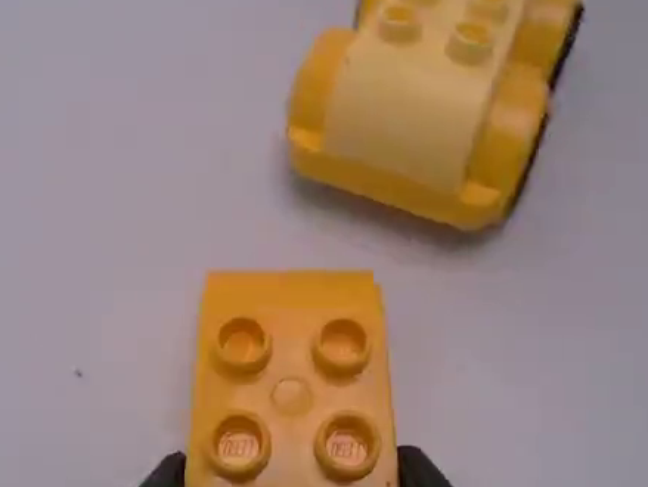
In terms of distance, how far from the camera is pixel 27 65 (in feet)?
0.593

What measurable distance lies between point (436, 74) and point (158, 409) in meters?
0.092

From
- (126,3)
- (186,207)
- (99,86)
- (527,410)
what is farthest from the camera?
(126,3)

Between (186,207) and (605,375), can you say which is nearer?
(605,375)

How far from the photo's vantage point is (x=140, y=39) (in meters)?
0.191

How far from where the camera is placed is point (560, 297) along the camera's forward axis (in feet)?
0.455

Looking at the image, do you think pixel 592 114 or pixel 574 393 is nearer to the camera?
pixel 574 393

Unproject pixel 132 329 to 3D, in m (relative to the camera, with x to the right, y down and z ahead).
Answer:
(-0.043, 0.020, 0.127)

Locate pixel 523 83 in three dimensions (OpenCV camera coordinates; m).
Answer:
(0.044, -0.035, 0.132)

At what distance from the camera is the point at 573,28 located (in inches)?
6.53

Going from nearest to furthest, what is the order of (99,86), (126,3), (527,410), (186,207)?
(527,410) < (186,207) < (99,86) < (126,3)

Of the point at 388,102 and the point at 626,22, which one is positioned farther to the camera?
the point at 626,22

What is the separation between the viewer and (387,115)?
12.7 centimetres

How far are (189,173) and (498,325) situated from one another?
88 millimetres

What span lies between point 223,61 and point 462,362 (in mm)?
120

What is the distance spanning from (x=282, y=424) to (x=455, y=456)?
0.146ft

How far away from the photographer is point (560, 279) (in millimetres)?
142

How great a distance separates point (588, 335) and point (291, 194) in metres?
0.079

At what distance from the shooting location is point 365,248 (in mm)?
144

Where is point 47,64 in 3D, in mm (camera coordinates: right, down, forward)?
(-88, -57, 182)

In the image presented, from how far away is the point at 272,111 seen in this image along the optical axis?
173 millimetres

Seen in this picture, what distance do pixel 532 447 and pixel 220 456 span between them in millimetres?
67

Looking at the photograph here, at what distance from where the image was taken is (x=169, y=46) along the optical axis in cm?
18.9
